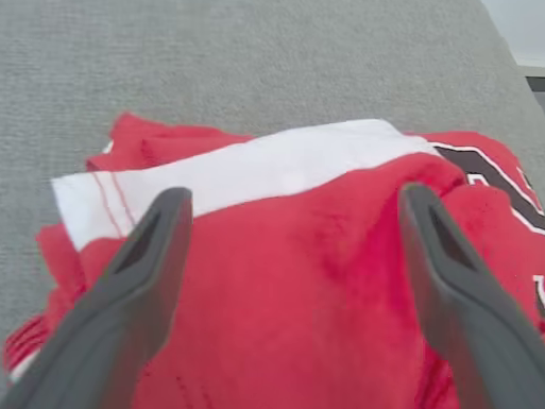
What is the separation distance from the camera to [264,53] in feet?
0.982

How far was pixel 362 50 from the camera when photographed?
322 millimetres

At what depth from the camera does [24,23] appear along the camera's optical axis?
27.2 cm

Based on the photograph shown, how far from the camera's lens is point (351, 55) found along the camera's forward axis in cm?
31.7

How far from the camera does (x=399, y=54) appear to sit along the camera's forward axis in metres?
0.328

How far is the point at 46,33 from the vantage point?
27.1cm

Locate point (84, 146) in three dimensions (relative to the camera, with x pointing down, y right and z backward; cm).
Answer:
(-2.6, -8.4, -24.1)

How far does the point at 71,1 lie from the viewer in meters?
0.287

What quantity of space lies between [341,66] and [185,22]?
9.3 centimetres

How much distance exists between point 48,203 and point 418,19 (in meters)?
0.267

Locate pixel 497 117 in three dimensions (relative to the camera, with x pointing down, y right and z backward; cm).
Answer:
(-5.4, 14.0, -31.3)

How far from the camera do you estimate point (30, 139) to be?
237 mm

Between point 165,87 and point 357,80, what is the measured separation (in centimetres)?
11.2

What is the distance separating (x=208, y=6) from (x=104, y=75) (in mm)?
84

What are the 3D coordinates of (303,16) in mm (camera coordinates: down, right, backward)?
(-119, 19, -326)

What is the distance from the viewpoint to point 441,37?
34.9 centimetres
